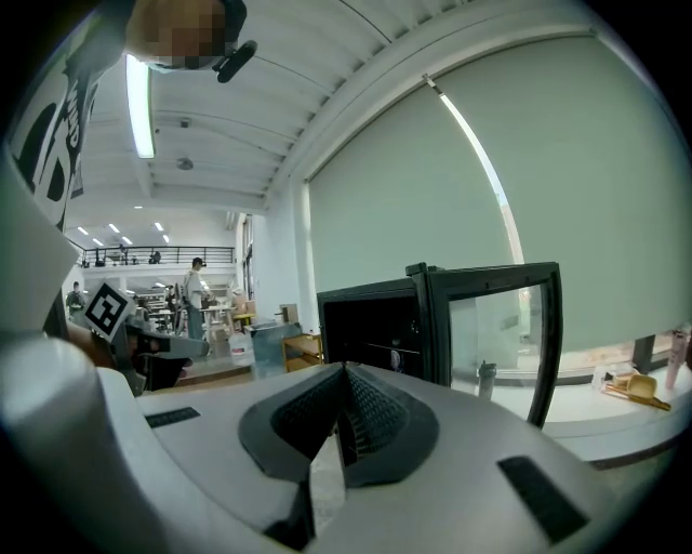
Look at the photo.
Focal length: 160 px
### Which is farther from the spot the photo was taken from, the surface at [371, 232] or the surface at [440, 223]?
The surface at [371, 232]

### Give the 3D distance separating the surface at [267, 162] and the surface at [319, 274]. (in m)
1.78 m

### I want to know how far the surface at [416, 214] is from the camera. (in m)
0.98 m

